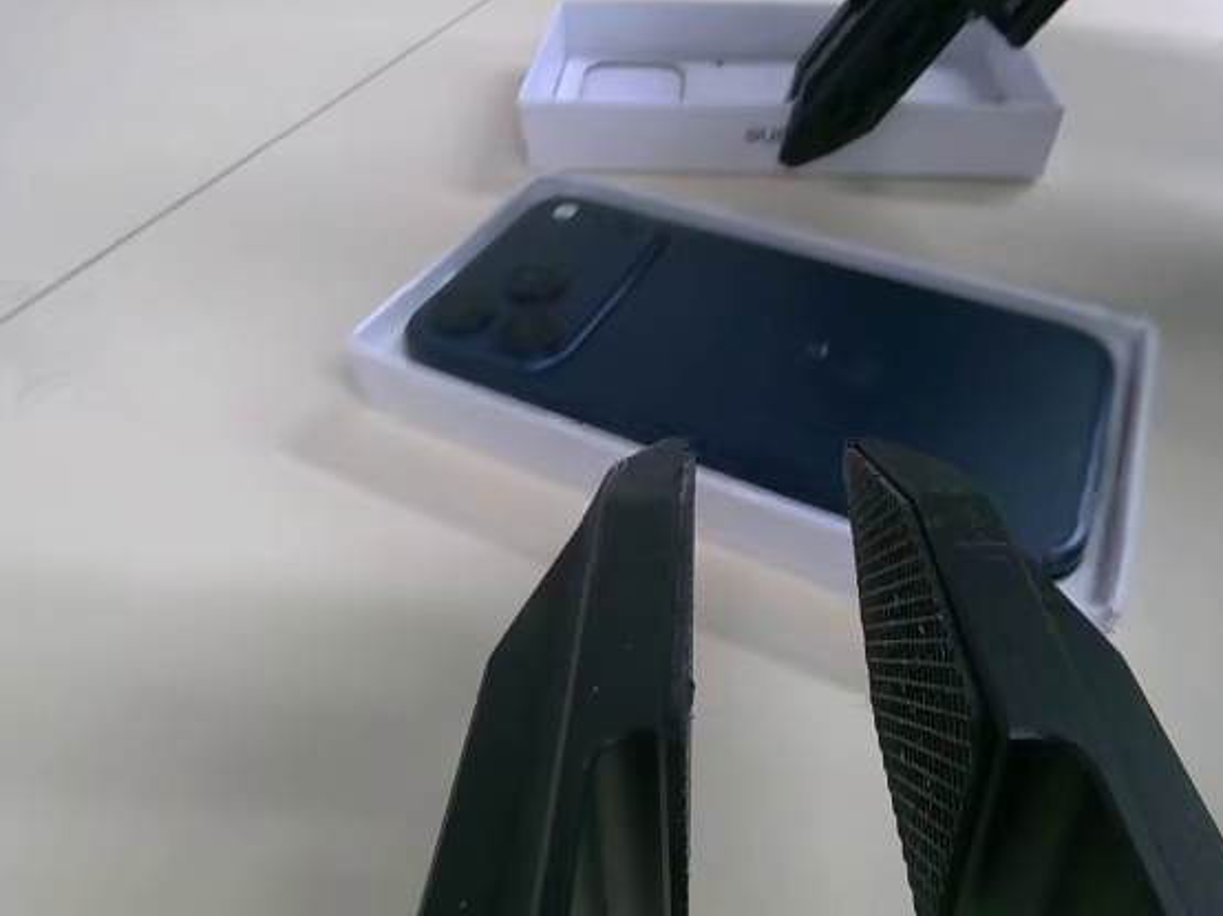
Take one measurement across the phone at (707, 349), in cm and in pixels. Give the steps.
Actual size ≈ 15.1 cm
Edge pixels: (455, 278), (1101, 462)
Apparent size = √((1101 - 455)² + (462 - 278)²) = 672 px
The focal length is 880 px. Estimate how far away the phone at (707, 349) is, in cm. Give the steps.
Distance from the camera = focal length · actual size / apparent size = 880 · 15.1 / 672 = 19.8 cm
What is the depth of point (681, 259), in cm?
22.4
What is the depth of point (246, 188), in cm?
28.6
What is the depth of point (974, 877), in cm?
6.3
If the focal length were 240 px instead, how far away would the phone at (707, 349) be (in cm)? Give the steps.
Distance from the camera = focal length · actual size / apparent size = 240 · 15.1 / 672 = 5.4 cm
